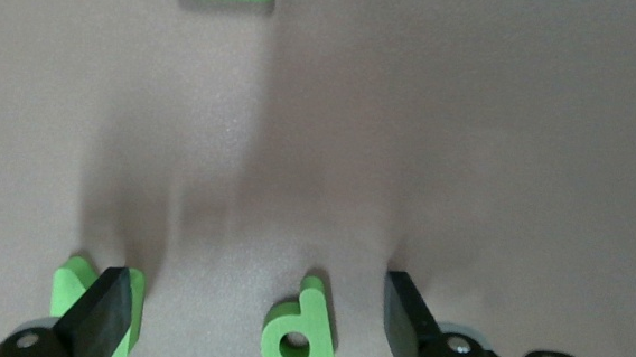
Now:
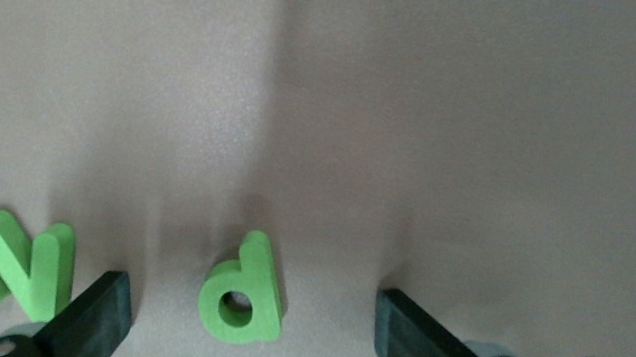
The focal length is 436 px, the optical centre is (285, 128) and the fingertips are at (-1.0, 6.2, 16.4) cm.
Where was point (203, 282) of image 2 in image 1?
[265, 324]
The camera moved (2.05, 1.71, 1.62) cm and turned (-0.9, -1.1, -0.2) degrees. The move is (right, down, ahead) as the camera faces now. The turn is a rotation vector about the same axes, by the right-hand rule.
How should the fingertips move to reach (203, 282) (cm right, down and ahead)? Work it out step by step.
Match in image 1: (265, 324)
Lens distortion: small
With the camera's turn undone = (265, 324) rotated by (0.9, 1.1, 0.2) degrees = (273, 316)
Disparity in x = 273 − 203 = 70 px
Pixels from centre = 273 − 285 = -12 px
Depth = (focal length × move right − pixels from centre × move ahead) / disparity = (436 × 2.05 − (-12) × 1.62) / 70 = (893.8 − (-19.44)) / 70 = 913.24 / 70 = 13.0 cm
Right of the camera = (x − centre x) × depth / focal length = (203 − 285) × 13.0 / 436 = -2.4 cm
Down from the camera = (y − centre y) × depth / focal length = (282 − 128) × 13.0 / 436 = 4.6 cm
Offset = (right, down, depth) − fingertips = (-2.4, 4.6, 13.0) − (-1.0, 6.2, 16.4) = (-1.4, -1.6, -3.4) cm
Between the fingers? no
